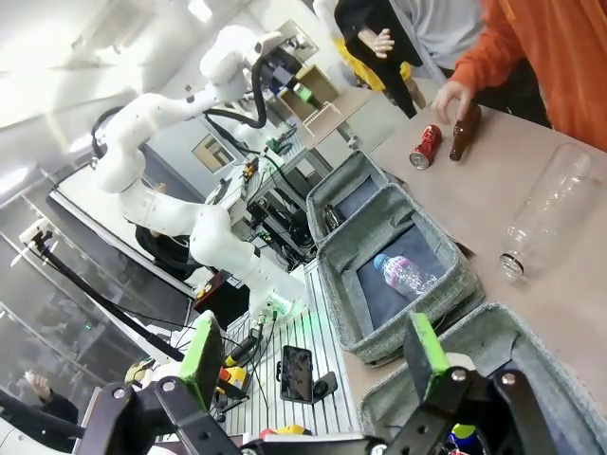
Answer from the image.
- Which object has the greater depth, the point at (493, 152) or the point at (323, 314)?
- the point at (323, 314)
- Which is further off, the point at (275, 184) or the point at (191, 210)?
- the point at (275, 184)
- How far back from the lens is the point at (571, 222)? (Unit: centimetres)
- 41.1 centimetres
